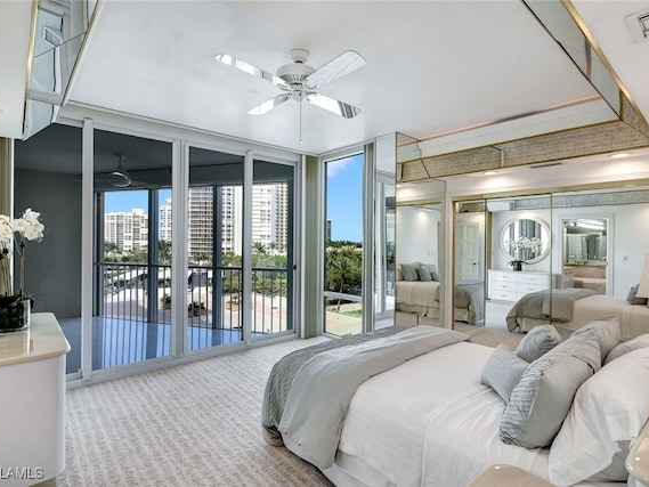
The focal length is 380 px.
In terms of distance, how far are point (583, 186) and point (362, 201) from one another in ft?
7.64

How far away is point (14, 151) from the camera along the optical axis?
3287 mm

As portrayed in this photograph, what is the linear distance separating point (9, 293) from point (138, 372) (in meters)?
1.73

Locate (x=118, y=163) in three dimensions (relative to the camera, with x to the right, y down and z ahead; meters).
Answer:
(-2.15, -0.83, 4.00)

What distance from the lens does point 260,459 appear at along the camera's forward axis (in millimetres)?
2393

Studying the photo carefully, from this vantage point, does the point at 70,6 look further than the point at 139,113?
No

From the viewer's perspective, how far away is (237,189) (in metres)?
4.80

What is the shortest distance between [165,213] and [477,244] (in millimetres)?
3486

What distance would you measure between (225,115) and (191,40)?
140 cm

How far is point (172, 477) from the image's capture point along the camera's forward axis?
222cm

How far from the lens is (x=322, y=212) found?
17.9ft

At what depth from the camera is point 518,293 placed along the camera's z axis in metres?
3.96

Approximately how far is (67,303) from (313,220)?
3026 mm

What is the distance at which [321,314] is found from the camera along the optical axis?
5509 millimetres

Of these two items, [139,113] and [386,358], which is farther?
[139,113]

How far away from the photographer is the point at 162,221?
4.22 metres

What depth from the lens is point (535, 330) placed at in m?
2.25

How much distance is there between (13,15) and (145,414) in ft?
8.94

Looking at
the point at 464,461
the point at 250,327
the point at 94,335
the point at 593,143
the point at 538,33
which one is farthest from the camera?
the point at 250,327

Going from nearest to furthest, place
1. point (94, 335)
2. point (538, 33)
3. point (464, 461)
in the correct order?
point (464, 461), point (538, 33), point (94, 335)

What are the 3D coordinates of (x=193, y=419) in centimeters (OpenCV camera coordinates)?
(-100, 134, 293)

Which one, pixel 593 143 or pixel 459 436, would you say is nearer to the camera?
pixel 459 436

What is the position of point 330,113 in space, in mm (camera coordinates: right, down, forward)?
(57, -1250, 3660)
